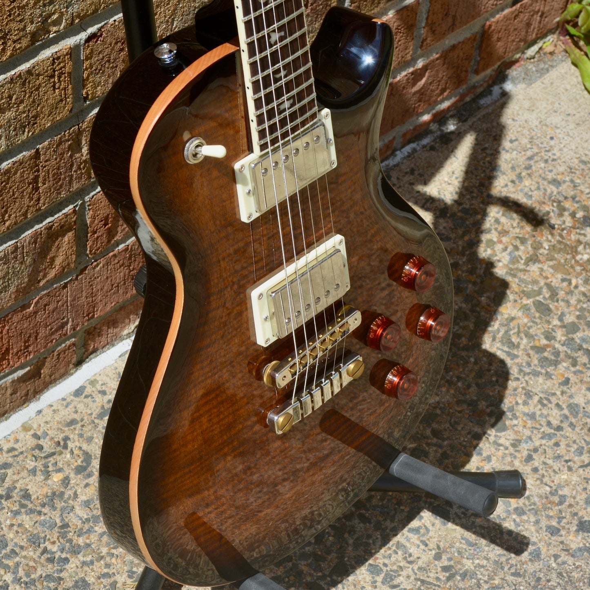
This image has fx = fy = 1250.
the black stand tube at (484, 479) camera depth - 1144 mm.
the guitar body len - 439 mm.
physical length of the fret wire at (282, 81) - 48 mm.
